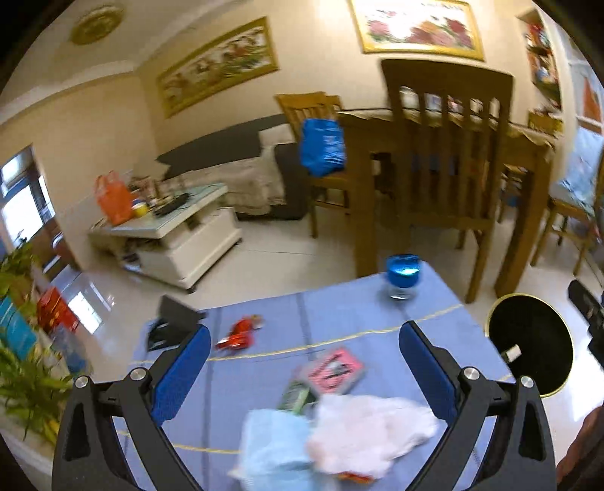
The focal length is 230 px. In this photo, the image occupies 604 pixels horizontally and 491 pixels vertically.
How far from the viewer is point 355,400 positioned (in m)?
0.225

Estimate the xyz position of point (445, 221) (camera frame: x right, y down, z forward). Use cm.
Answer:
(48.7, -13.5, 68.2)

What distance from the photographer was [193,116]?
2304 millimetres

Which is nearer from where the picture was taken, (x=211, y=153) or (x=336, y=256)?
(x=336, y=256)

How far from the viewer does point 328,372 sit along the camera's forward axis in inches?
10.34

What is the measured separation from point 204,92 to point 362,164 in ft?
8.443

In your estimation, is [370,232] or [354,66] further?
[354,66]

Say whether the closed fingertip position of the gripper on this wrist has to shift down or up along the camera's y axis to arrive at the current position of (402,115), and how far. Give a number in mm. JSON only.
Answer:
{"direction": "up", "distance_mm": 460}

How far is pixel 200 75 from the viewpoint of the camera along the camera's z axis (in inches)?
75.70

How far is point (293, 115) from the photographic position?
3.573 ft

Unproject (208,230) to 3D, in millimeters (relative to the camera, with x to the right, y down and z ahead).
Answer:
(-588, -181, 1337)

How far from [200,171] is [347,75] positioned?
6.001ft

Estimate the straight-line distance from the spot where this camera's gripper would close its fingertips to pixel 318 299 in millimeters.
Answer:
279

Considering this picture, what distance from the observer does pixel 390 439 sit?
169 millimetres

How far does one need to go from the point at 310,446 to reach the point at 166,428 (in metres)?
0.231

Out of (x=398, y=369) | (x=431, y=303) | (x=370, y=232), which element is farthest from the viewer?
(x=370, y=232)

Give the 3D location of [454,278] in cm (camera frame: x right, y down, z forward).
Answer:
(74.4, 9.1, 97.1)

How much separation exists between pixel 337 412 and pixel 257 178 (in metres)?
1.590

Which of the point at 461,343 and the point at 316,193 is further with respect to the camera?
the point at 316,193

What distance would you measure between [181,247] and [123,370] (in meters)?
0.767

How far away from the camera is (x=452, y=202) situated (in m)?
0.650

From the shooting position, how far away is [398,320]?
33.9 cm

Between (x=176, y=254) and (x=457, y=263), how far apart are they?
5.013 ft

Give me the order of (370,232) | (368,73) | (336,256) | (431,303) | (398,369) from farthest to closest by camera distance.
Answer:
(368,73)
(336,256)
(370,232)
(431,303)
(398,369)

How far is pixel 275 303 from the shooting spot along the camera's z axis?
1.368ft

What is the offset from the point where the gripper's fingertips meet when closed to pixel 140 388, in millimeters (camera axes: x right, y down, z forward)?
(-54, 7, -77)

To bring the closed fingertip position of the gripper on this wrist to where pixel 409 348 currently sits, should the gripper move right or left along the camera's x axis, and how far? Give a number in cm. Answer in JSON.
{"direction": "right", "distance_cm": 4.9}
